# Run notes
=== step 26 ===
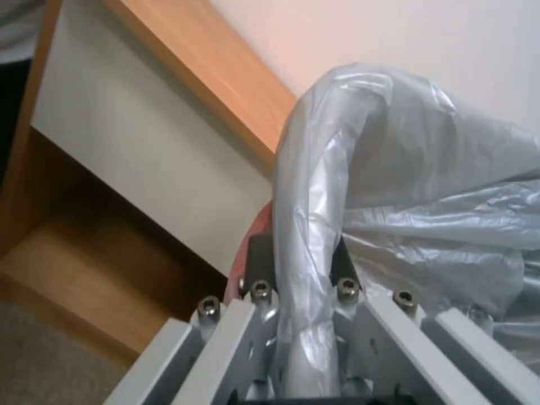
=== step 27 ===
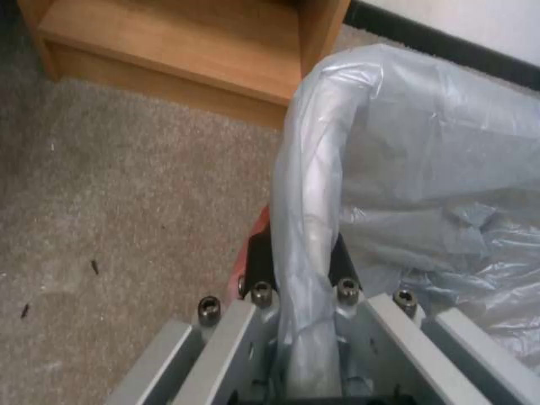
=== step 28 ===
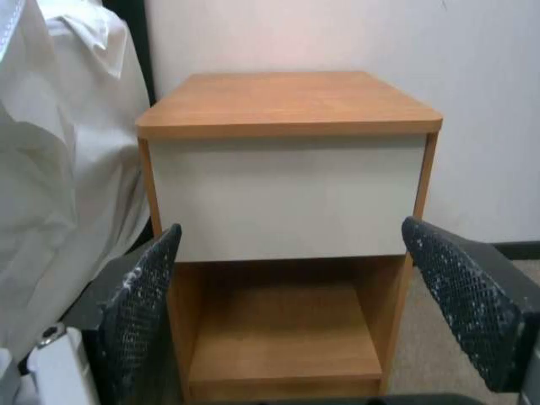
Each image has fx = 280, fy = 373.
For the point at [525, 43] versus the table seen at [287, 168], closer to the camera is the table seen at [287, 168].
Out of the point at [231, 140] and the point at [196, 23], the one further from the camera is the point at [196, 23].
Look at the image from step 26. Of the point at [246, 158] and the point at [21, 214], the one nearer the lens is the point at [246, 158].
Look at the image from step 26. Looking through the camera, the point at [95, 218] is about 55.5 cm away.
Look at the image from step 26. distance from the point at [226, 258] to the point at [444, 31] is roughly 56.3 cm
